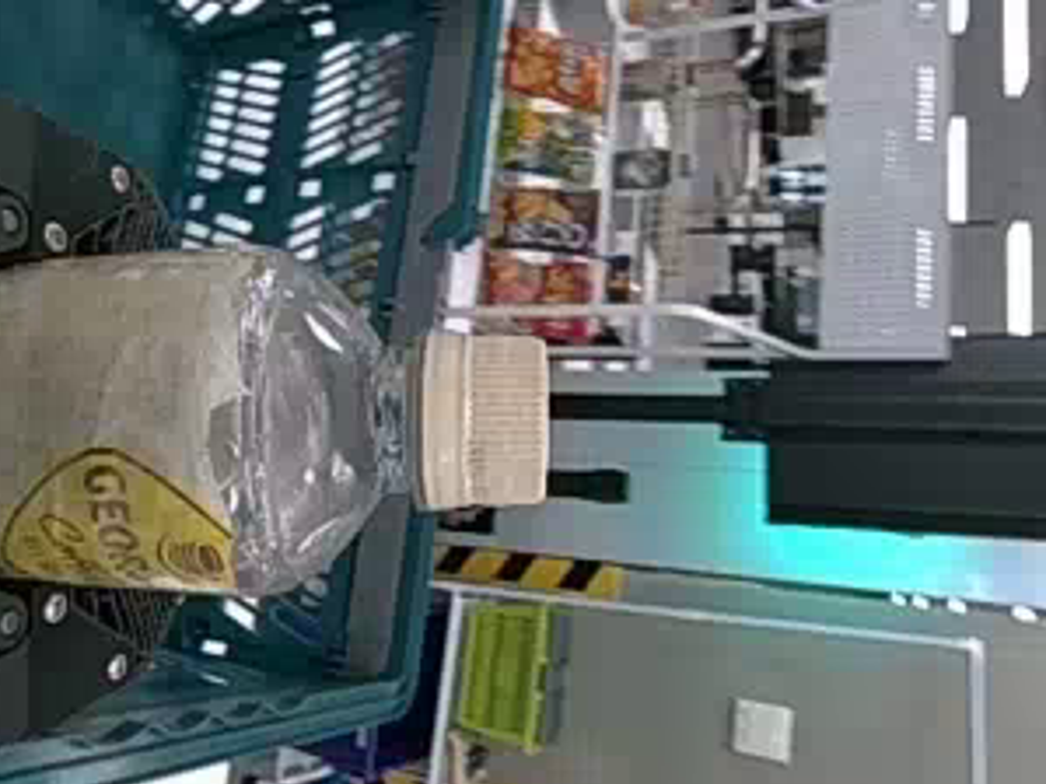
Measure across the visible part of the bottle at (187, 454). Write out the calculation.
Real size ≈ 5.8 cm
Edge pixels: (187, 253), (187, 589)
Size in pixels = 589 - 253 = 336 px
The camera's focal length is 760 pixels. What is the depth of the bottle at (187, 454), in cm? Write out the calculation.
Depth = focal length * real size / size in pixels = 760 * 5.8 / 336 = 13.1 cm
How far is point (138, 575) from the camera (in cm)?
13.1
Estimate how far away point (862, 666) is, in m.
1.77
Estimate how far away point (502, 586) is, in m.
2.14
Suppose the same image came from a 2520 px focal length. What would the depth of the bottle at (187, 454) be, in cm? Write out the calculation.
Depth = focal length * real size / size in pixels = 2520 * 5.8 / 336 = 43.5 cm
